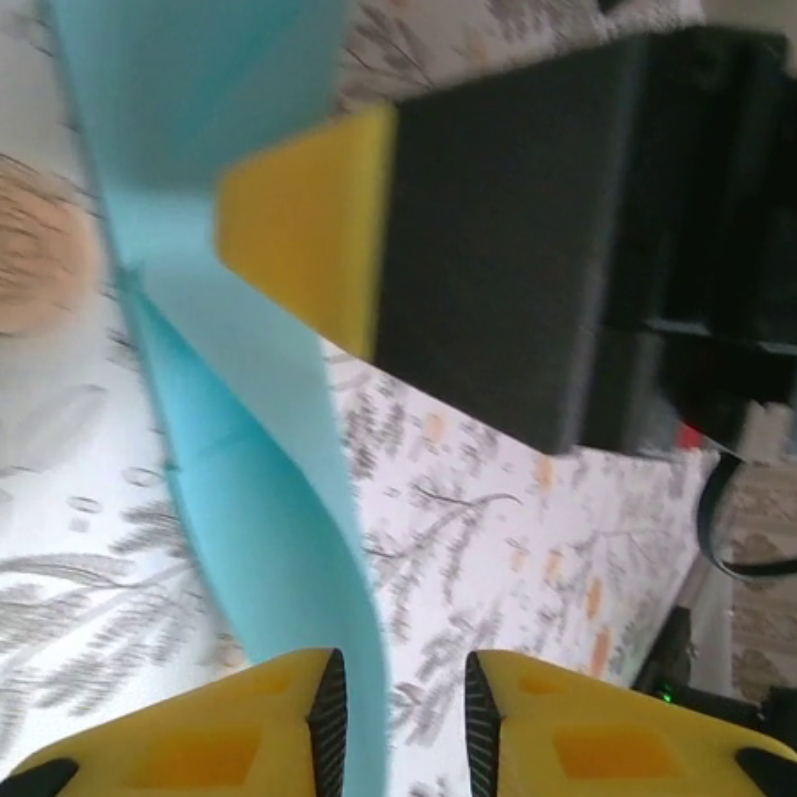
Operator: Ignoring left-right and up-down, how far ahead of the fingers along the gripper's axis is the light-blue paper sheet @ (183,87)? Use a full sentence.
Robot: Along the gripper's pointing direction, the light-blue paper sheet @ (183,87) lies ahead of the fingertips by 8.5 centimetres.
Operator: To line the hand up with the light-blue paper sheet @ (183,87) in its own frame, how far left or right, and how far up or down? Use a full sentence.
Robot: Aligning the claw with the light-blue paper sheet @ (183,87) in the end effector's frame takes 4.4 centimetres to the left and 7.3 centimetres up.
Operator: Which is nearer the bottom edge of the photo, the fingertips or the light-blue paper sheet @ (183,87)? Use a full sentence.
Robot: The fingertips are nearer the bottom of the photo than the light-blue paper sheet @ (183,87).
